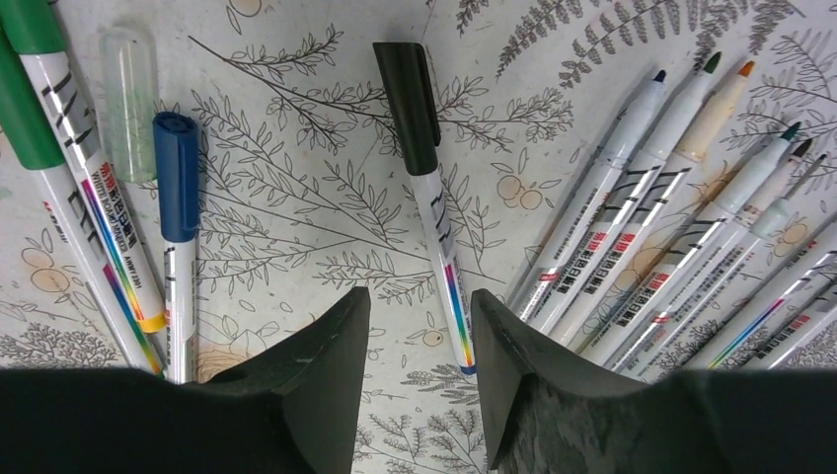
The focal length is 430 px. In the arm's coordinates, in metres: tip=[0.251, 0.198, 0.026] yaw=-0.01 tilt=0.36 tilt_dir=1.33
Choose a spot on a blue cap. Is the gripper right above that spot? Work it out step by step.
Blue cap: at (176, 127)
Going straight down, the gripper lands at: (416, 259)
Gap right in the image: about -0.073 m
Gap up in the image: about 0.057 m
Image right, in the arm's axes = (cos(yaw), sin(yaw)) = (cos(-0.01), sin(-0.01)) = (1.000, -0.010)
Image up, in the arm's axes = (-sin(yaw), cos(yaw)) = (0.010, 1.000)
Move = gap right * image right + gap up * image up = -0.073 * (1.000, -0.010) + 0.057 * (0.010, 1.000) = (-0.072, 0.058) m
Goal = tip + move = (0.251, 0.198) + (-0.072, 0.058) = (0.179, 0.256) m
Length of the move = sqrt((-0.072)^2 + 0.058^2) = 0.092 m
Lined up (within 0.02 m)? 0.092 >= 0.02, so no
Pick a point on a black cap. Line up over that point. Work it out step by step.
Black cap: at (402, 63)
Going straight down, the gripper lands at: (416, 259)
Gap right in the image: about -0.004 m
Gap up in the image: about 0.074 m
Image right, in the arm's axes = (cos(yaw), sin(yaw)) = (cos(-0.01), sin(-0.01)) = (1.000, -0.010)
Image up, in the arm's axes = (-sin(yaw), cos(yaw)) = (0.010, 1.000)
Move = gap right * image right + gap up * image up = -0.004 * (1.000, -0.010) + 0.074 * (0.010, 1.000) = (-0.003, 0.074) m
Goal = tip + move = (0.251, 0.198) + (-0.003, 0.074) = (0.248, 0.272) m
Length of the move = sqrt((-0.003)^2 + 0.074^2) = 0.074 m
Lined up before moving (within 0.02 m)? 0.074 >= 0.02, so no
